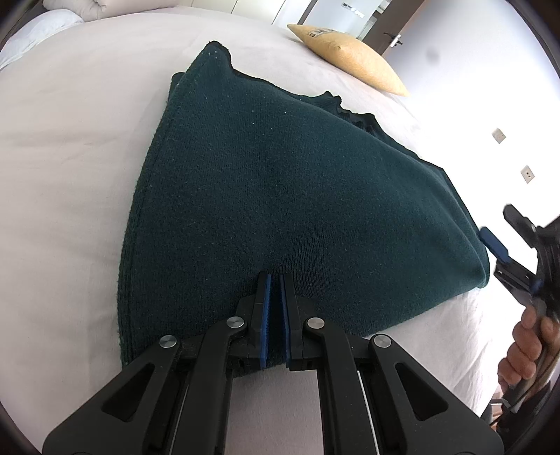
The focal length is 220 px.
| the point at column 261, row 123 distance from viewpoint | 15.6cm |
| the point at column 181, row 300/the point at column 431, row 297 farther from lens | the point at column 431, row 297 |
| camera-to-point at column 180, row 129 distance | 11.9cm |
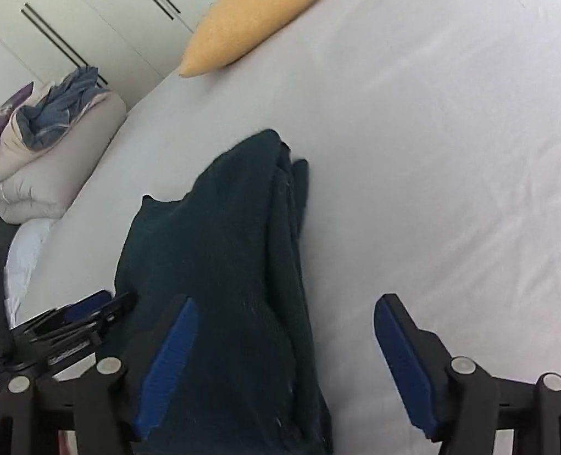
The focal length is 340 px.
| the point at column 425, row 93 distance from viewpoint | 25.5cm |
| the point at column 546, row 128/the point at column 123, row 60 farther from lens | the point at column 123, row 60 |
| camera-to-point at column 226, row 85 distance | 64.5cm |
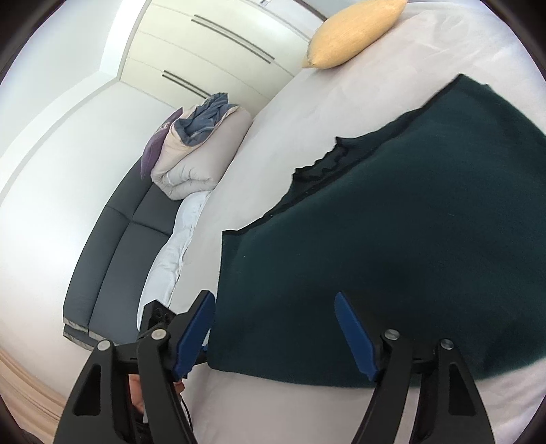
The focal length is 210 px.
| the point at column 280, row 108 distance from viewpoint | 87.2cm |
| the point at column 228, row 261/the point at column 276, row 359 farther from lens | the point at column 228, row 261 |
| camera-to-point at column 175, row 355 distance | 6.1cm |
